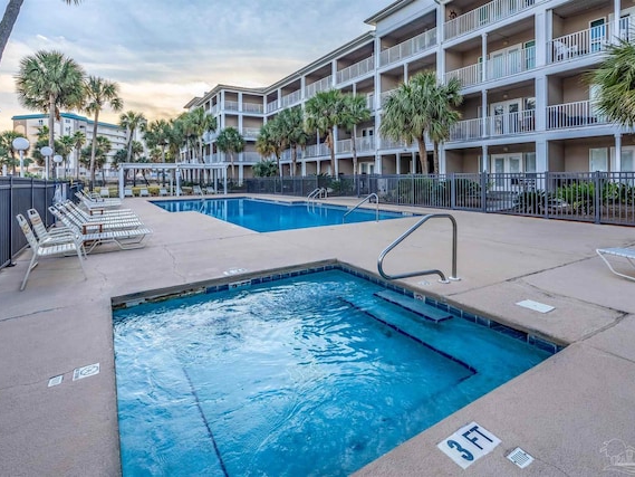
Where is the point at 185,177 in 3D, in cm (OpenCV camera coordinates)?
(-1874, -873, 5555)

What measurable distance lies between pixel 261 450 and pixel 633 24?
20593 mm

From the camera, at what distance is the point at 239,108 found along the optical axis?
42.4 meters

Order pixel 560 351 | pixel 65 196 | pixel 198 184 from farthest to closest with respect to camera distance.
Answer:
pixel 198 184
pixel 65 196
pixel 560 351

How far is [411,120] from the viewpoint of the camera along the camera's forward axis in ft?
63.3

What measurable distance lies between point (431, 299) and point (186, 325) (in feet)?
10.1

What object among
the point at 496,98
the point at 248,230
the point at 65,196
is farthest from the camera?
the point at 496,98

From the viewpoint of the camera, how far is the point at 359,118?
85.7 feet

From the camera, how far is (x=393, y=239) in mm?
9080

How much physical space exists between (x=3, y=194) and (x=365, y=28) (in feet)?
88.8

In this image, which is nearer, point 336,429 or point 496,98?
point 336,429

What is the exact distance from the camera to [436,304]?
5005 millimetres

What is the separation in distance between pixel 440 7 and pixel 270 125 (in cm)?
1495

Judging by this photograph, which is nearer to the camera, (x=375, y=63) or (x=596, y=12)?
(x=596, y=12)

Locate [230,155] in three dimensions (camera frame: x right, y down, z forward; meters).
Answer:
(-9.41, -8.92, 42.33)

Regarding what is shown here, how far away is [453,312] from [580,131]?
15.5 m

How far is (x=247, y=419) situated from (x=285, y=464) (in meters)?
0.57

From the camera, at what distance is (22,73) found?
2539cm

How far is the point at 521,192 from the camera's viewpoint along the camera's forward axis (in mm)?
14400

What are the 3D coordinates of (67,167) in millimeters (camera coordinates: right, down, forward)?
(-43639, -12472, 67583)

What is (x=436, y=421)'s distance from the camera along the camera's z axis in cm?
301

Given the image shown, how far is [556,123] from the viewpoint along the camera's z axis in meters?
17.4
